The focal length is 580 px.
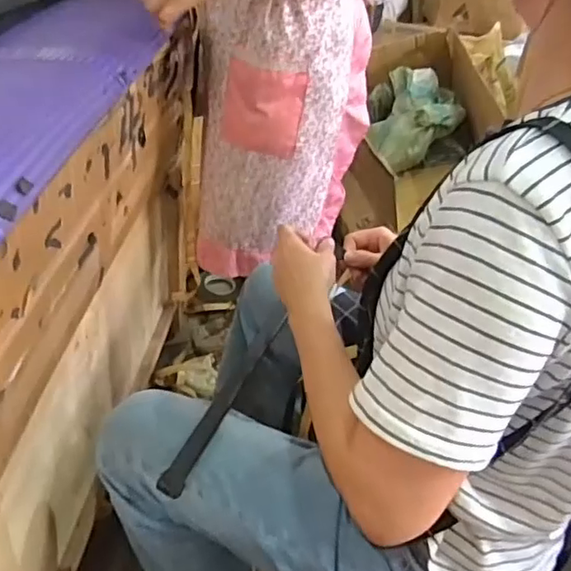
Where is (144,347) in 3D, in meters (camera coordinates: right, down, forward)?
(-0.285, 0.122, 1.209)

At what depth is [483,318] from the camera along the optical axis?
14.37 inches

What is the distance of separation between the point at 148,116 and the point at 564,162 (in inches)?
26.38

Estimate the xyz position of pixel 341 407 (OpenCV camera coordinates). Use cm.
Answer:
(4.4, 9.4, 46.9)

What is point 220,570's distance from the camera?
2.538ft

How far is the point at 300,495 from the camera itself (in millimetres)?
637

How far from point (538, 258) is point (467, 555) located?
32.6cm

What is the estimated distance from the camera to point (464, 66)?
5.781 ft

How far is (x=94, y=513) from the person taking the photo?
0.96 metres

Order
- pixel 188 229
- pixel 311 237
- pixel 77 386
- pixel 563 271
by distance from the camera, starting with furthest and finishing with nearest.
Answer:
pixel 188 229 > pixel 311 237 > pixel 77 386 > pixel 563 271

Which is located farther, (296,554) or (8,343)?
(296,554)

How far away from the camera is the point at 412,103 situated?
165.5 cm

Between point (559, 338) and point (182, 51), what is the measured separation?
85.2 cm

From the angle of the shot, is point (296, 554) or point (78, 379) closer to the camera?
point (296, 554)

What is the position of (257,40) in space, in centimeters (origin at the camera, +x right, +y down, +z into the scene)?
(-4.0, -35.9, 82.5)

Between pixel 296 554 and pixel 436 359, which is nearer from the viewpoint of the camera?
pixel 436 359

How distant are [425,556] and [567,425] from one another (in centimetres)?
19.9

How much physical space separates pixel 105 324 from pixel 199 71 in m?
0.52

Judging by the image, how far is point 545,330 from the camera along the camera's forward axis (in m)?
0.36

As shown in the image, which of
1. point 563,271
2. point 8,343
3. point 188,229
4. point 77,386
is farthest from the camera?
point 188,229

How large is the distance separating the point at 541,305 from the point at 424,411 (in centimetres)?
10.1

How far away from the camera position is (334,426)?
46.9 centimetres

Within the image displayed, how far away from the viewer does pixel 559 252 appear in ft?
1.15
